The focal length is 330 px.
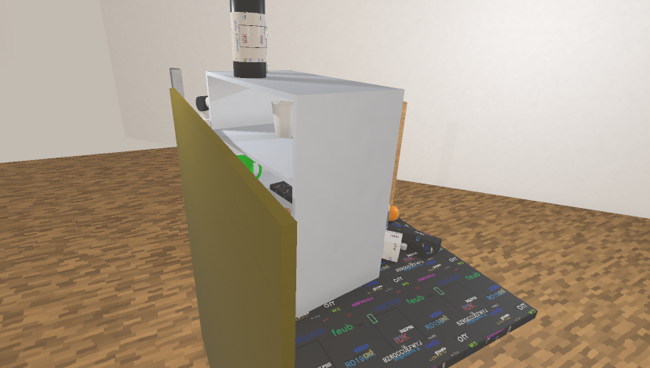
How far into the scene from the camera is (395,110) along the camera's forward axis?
79.8 centimetres

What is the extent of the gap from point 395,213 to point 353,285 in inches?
17.62

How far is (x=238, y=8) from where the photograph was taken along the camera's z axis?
0.805 metres

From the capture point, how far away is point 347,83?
2.787 feet

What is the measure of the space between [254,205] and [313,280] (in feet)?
1.407

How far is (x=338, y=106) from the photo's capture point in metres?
0.691

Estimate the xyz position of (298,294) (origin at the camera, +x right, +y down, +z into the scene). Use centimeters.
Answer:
(-6.6, 27.3, 81.7)

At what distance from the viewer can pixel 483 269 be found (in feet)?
8.436

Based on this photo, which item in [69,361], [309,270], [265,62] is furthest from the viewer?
[69,361]

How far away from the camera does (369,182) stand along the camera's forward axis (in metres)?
0.833

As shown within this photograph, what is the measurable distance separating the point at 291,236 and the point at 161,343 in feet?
6.053

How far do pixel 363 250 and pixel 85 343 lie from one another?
1.788 m

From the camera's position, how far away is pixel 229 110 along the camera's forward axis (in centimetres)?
108.5

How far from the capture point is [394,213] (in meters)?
1.305

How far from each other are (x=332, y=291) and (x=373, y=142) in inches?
16.43

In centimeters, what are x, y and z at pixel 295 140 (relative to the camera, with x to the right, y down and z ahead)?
(-5.8, -8.6, 65.7)

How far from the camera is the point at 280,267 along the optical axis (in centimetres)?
40.6

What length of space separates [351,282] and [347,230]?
183 mm

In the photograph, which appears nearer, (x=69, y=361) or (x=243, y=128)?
(x=243, y=128)

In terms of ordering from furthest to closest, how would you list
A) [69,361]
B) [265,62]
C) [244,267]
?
[69,361] → [265,62] → [244,267]

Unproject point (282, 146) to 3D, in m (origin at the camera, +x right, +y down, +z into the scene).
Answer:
(-0.121, -0.107, 0.939)
